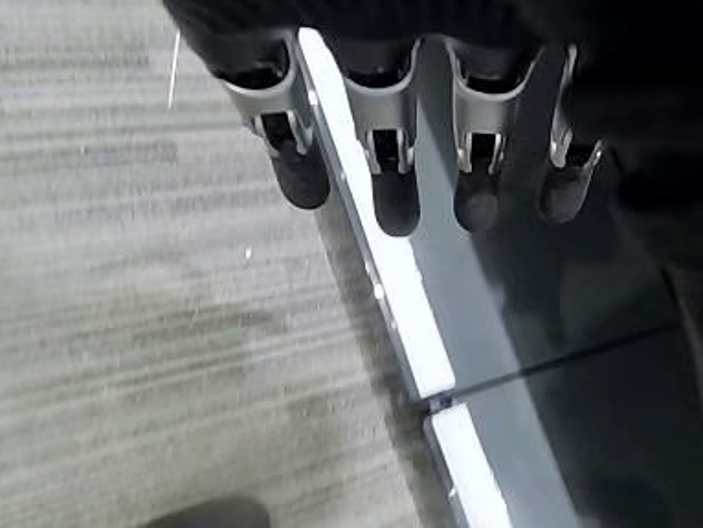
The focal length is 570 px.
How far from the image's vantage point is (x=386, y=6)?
75 millimetres

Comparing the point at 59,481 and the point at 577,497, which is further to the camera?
the point at 59,481

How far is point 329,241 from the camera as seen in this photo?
62.2 cm

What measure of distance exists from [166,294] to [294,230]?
136mm

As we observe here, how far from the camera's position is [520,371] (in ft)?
1.544

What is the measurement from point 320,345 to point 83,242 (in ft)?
0.747

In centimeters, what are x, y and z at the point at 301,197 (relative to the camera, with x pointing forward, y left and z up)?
(18.4, 1.4, 2.0)

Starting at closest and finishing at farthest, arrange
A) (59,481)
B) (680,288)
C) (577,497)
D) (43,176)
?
1. (680,288)
2. (577,497)
3. (59,481)
4. (43,176)

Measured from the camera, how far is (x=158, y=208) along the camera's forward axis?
1.970 ft

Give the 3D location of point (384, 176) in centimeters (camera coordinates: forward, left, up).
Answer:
(18.1, -1.1, 2.6)

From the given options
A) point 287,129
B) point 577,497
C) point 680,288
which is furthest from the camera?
point 577,497

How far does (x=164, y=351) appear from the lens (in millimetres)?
557

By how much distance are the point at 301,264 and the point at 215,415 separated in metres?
0.168

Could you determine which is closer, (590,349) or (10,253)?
(590,349)

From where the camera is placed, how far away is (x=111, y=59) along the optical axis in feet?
2.103

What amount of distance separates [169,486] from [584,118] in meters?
0.536

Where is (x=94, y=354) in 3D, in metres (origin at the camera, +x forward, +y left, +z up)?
(0.547, 0.220, -0.082)

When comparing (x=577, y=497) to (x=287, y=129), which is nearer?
(x=287, y=129)

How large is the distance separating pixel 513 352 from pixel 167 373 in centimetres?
31.2

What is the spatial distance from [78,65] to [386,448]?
47.4 cm

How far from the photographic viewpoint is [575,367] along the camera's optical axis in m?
0.474

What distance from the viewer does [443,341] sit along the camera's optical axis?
1.561 feet

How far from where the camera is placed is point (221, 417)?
54.6cm
